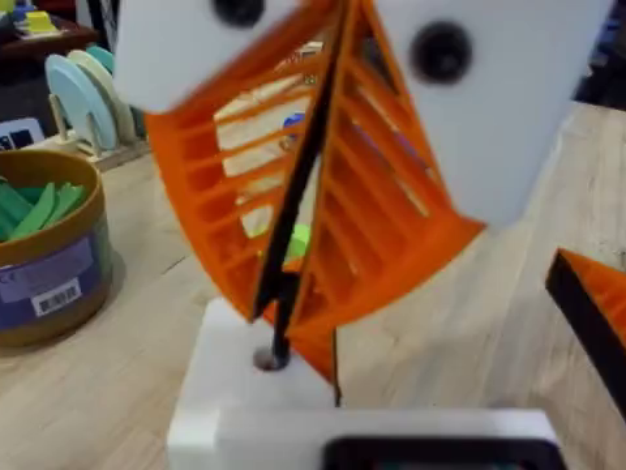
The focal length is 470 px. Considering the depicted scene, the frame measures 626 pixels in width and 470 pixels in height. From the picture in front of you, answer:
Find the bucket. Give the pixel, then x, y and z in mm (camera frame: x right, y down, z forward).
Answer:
(9, 248), at (-185, 8, 298)

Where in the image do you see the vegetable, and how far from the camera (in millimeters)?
[9, 203], 351 millimeters

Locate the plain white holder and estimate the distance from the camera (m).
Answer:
(245, 391), 0.107 m

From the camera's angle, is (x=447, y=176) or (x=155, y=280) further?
(x=155, y=280)

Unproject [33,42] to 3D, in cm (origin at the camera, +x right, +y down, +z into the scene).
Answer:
(-78.5, -54.1, 137.6)

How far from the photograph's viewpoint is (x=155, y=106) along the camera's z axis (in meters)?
0.116

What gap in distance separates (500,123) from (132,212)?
18.52 inches

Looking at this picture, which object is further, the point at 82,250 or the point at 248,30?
the point at 82,250

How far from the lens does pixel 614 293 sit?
6.60 inches

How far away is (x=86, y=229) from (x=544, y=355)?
1.163ft

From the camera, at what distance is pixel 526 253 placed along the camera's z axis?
1.538 feet

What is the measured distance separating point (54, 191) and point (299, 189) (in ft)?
0.904

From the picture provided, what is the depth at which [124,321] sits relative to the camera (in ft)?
1.249

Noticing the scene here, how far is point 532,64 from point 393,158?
0.100ft

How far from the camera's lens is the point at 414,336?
14.81 inches

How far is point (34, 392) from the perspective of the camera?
0.327 metres

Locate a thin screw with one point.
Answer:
[270,359]

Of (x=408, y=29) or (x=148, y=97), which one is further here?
(x=148, y=97)

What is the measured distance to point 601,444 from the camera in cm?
30.4

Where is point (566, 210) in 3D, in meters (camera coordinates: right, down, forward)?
(0.294, -0.028, 0.538)

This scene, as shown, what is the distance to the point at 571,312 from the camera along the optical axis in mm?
176
